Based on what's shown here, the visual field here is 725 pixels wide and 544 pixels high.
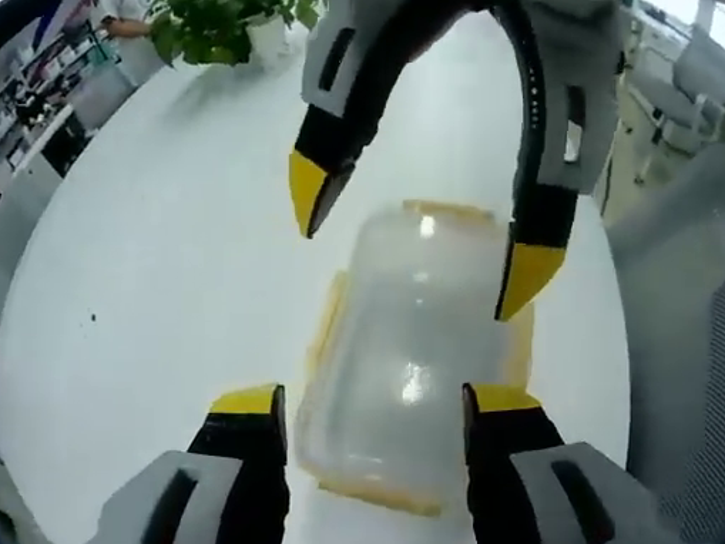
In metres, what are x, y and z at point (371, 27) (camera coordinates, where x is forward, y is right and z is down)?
(0.076, 0.002, -0.080)

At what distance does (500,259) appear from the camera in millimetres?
245

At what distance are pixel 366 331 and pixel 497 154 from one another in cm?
24.5

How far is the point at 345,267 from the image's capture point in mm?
263

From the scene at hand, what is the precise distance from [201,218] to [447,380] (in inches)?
12.27

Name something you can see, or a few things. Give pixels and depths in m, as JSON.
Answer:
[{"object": "container", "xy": [406, 345], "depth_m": 0.225}]

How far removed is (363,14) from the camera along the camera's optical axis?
0.073 m

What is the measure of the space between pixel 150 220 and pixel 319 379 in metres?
0.320

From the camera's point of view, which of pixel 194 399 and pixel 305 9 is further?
pixel 305 9

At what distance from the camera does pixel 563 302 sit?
0.218 meters

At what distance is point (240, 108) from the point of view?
430 millimetres

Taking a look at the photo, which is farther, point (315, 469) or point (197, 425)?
point (197, 425)

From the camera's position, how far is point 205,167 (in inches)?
14.39

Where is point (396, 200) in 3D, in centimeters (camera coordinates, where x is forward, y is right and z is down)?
(29.0, 3.4, -7.0)

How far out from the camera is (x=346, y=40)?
0.280ft

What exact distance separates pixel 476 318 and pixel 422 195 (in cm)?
13.2

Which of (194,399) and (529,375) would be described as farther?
(194,399)

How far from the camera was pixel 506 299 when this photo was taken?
0.113m
